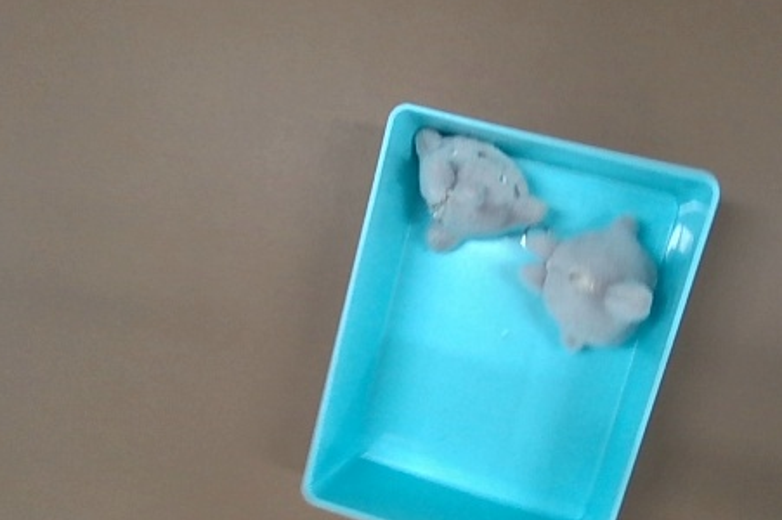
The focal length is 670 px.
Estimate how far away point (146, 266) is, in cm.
65.1
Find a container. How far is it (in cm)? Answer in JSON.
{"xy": [484, 441], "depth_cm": 61.8}
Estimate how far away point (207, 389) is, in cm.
65.9
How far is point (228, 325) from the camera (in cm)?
64.5
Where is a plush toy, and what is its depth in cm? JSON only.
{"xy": [475, 196], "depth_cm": 51.1}
